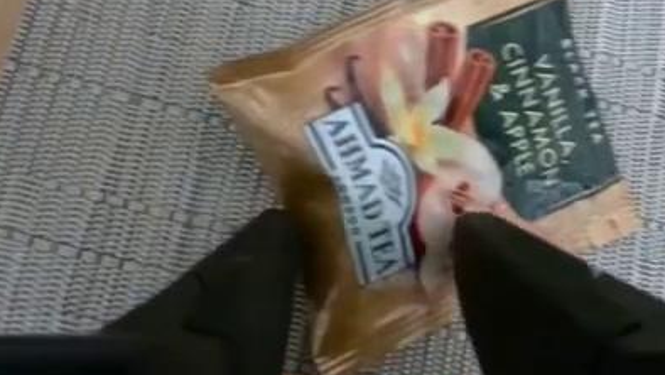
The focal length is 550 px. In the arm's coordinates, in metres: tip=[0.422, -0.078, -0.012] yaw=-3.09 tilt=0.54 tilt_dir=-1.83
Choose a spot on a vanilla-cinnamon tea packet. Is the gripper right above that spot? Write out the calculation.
Vanilla-cinnamon tea packet: at (427, 144)
Going straight down, the gripper lands at: (372, 221)
Gap right in the image ≈ 0.008 m
Gap up in the image ≈ 0.015 m
Image right, in the arm's axes = (cos(yaw), sin(yaw)) = (cos(-3.09), sin(-3.09)) = (-0.999, -0.052)
Image up, in the arm's axes = (-sin(yaw), cos(yaw)) = (0.052, -0.999)
Move = gap right * image right + gap up * image up = 0.008 * (-0.999, -0.052) + 0.015 * (0.052, -0.999) = (-0.007, -0.015) m
Target = tip + move = (0.422, -0.078) + (-0.007, -0.015) = (0.415, -0.093) m
Length of the move = sqrt((-0.007)^2 + (-0.015)^2) = 0.017 m
Lined up (within 0.02 m)? 0.017 < 0.02, so yes
